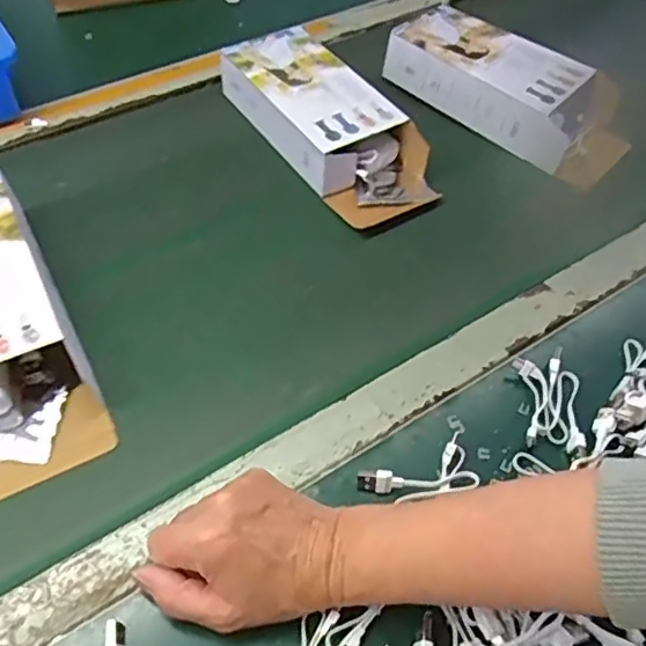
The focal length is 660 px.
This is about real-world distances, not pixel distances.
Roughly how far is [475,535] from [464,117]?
0.47 metres

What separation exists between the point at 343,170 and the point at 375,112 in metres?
0.06

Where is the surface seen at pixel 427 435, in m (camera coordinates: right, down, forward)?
(0.072, 0.077, 0.447)

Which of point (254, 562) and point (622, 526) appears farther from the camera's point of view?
point (254, 562)

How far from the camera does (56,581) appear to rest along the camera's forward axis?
38.7cm

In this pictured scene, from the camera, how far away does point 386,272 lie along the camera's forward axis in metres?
0.55

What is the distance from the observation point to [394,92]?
706mm

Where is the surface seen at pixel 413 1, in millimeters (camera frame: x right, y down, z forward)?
(115, -407, 831)

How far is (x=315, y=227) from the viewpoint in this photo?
0.58m

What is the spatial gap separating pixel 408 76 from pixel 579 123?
7.10 inches

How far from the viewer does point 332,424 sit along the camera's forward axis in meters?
0.46

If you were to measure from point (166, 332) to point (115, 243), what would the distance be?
9.8cm

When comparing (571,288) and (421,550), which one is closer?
(421,550)

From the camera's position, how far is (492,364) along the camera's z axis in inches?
19.30

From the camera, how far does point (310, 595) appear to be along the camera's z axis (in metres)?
0.35

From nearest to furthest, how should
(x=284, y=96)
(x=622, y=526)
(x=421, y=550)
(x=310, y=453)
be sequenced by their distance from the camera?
(x=622, y=526), (x=421, y=550), (x=310, y=453), (x=284, y=96)

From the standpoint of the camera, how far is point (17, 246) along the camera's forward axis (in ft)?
1.57

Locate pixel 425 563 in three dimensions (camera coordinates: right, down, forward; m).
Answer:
(0.052, 0.121, 0.331)

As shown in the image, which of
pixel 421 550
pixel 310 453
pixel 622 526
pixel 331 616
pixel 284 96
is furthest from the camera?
pixel 284 96

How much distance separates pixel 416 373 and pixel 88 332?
0.28 metres

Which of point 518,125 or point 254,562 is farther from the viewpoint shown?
point 518,125

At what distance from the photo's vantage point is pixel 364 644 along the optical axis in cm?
36.4

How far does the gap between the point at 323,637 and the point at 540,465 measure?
0.581 feet
